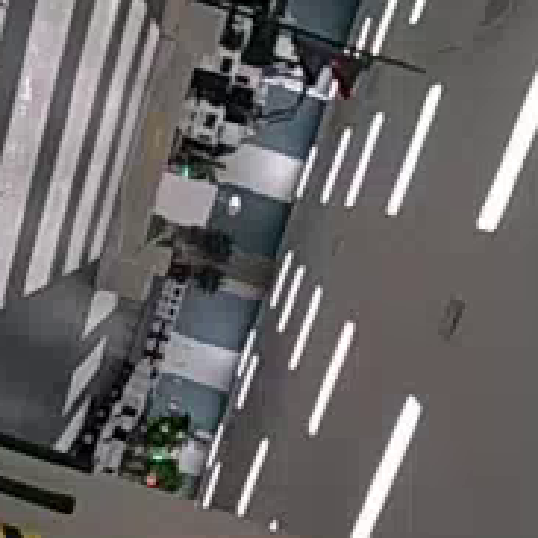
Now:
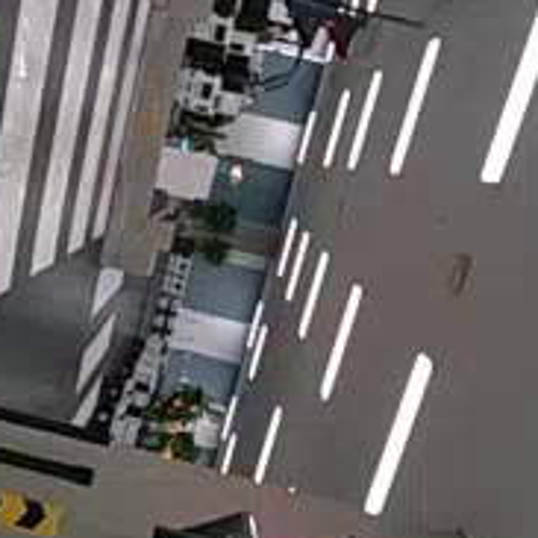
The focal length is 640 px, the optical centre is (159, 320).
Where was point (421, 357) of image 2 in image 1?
[411, 400]
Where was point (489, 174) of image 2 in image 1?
[485, 222]
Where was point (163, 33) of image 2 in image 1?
[169, 63]
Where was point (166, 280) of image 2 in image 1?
[159, 305]
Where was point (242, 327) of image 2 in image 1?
[233, 355]
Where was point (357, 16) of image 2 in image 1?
[361, 58]
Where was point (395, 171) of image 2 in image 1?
[392, 212]
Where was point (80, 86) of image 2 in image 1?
[86, 111]
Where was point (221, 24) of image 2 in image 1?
[228, 57]
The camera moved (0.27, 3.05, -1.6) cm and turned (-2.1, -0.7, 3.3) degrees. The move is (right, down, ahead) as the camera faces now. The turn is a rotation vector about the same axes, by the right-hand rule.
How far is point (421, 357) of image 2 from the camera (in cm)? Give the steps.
In image 1: (411, 400)
Lens distortion: small
Corrected for the turn = (411, 400) rotated by (2.1, 0.7, -3.3) degrees = (423, 362)
Parallax in y = 362 - 357 = 5 px, too small to triangulate
Depth by eye ≈ 426.8 cm
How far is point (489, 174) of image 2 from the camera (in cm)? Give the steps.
In image 1: (485, 222)
Lens distortion: small
Corrected for the turn = (485, 222) rotated by (2.1, 0.7, -3.3) degrees = (490, 178)
Parallax in y = 178 - 174 = 4 px, too small to triangulate
Depth by eye ≈ 388.4 cm
